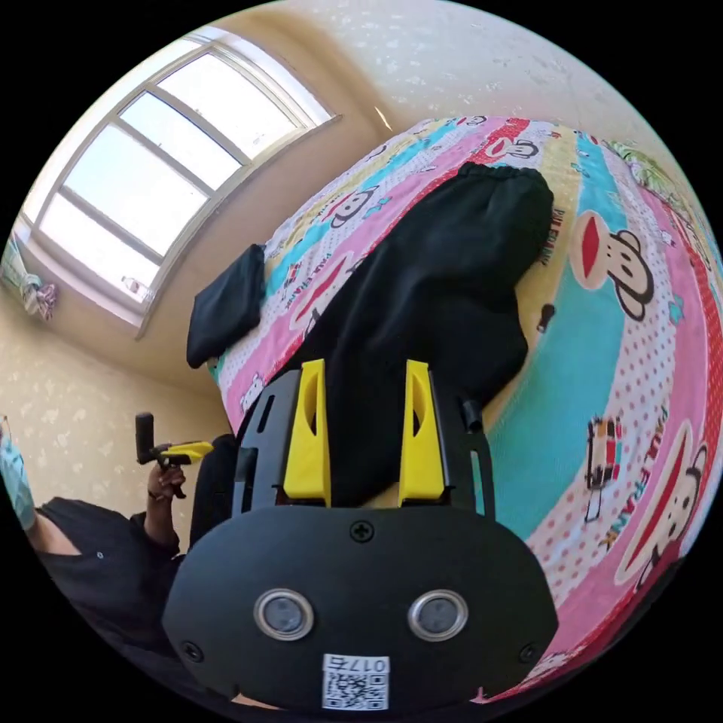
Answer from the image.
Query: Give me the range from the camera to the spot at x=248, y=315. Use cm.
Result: 46.4 centimeters.
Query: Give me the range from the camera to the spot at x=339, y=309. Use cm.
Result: 31.9 centimeters.
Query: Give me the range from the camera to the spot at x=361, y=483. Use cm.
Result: 20.3 centimeters.
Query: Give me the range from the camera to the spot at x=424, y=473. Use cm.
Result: 6.4 centimeters.
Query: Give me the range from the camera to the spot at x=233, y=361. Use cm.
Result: 46.9 centimeters.
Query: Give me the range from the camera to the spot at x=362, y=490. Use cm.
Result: 20.4 centimeters.
